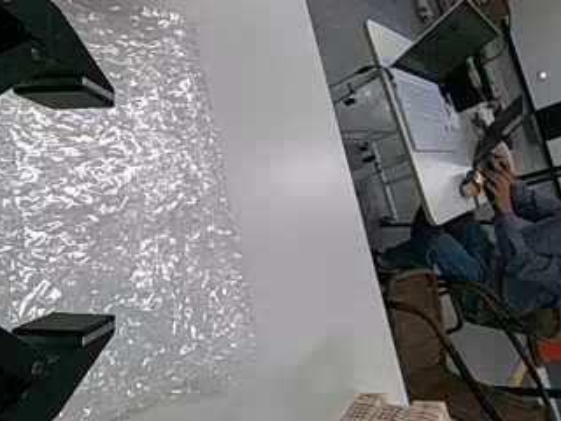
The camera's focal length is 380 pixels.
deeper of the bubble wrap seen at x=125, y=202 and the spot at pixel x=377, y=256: the spot at pixel x=377, y=256
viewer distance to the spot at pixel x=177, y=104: 28.5 cm
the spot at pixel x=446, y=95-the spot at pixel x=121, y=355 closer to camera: the spot at pixel x=121, y=355
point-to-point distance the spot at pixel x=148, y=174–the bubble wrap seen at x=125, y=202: 2.6 cm
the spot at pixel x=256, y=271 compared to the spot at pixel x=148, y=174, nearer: the spot at pixel x=148, y=174
